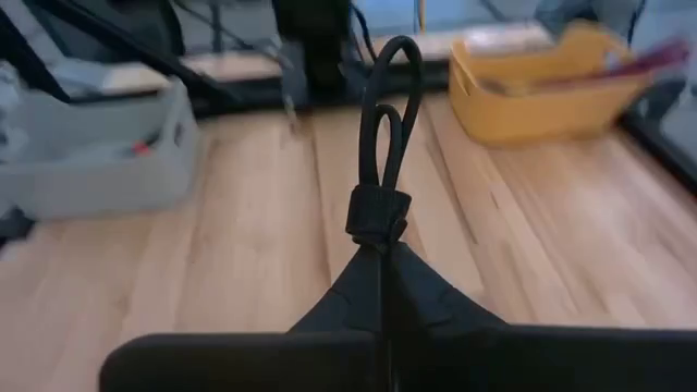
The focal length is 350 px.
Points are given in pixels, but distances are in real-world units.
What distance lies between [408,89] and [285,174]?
8.65 inches

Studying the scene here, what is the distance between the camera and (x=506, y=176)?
0.39m

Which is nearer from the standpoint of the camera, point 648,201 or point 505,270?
point 505,270

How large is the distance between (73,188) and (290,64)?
324 millimetres

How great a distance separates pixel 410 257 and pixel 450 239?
266 mm

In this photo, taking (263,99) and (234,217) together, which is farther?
(263,99)

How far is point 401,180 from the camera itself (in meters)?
0.40

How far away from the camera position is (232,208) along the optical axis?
0.38 m

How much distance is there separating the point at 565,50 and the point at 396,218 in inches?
20.00

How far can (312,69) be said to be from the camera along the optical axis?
1.536ft

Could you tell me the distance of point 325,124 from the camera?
0.47m

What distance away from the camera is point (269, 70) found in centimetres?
56.7

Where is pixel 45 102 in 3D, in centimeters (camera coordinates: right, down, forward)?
(-35.3, -11.2, 41.0)

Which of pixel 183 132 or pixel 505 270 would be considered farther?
pixel 183 132

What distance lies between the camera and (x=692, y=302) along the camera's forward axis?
0.961 feet

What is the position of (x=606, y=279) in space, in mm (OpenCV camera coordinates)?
(231, 72, 309)

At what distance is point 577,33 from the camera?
46.0 cm

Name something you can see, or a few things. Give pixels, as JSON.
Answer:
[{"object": "tie", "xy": [379, 216]}, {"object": "small black USB cable", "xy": [383, 120]}]
